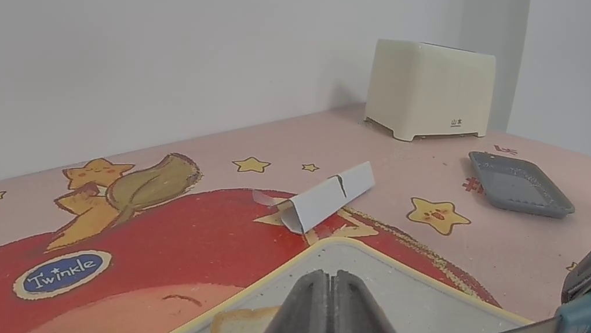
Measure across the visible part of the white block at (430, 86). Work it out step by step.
True size ≈ 14.8 cm
Opposite edges: (424, 135), (437, 45)
Size in the image = √((437 - 424)² + (135 - 45)²) = 91 px
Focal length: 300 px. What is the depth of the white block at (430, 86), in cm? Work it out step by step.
Distance = focal length · true size / size in the image = 300 · 14.8 / 91 = 48.8 cm
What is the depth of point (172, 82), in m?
0.349
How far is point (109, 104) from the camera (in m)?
0.292
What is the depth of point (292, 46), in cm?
50.6
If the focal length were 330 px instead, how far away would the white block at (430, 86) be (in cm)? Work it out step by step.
Distance = focal length · true size / size in the image = 330 · 14.8 / 91 = 53.7 cm
